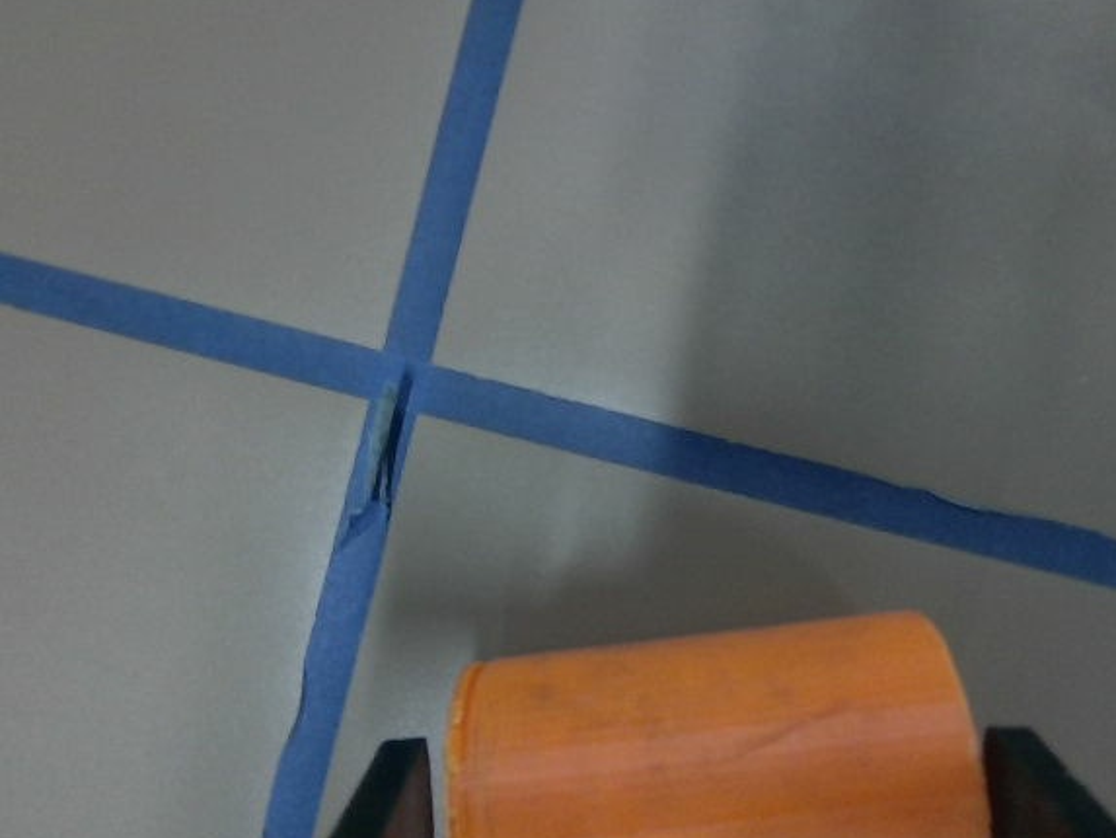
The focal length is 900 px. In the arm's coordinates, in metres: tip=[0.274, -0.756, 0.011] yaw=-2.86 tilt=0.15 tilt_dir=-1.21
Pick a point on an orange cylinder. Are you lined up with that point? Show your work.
Orange cylinder: at (713, 727)
Spot straight below the gripper: (698, 754)
Offset right in the image ~ 0.002 m
Offset up in the image ~ 0.011 m
Image right, in the arm's axes = (cos(yaw), sin(yaw)) = (cos(-2.86), sin(-2.86)) = (-0.961, -0.278)
Image up, in the arm's axes = (-sin(yaw), cos(yaw)) = (0.278, -0.961)
Move = offset right * image right + offset up * image up = 0.002 * (-0.961, -0.278) + 0.011 * (0.278, -0.961) = (0.001, -0.011) m
Target = tip + move = (0.274, -0.756) + (0.001, -0.011) = (0.275, -0.767) m
Distance to move = sqrt(0.001**2 + (-0.011)**2) = 0.011 m
Lined up (within 0.02 m)? 0.011 < 0.02, so yes
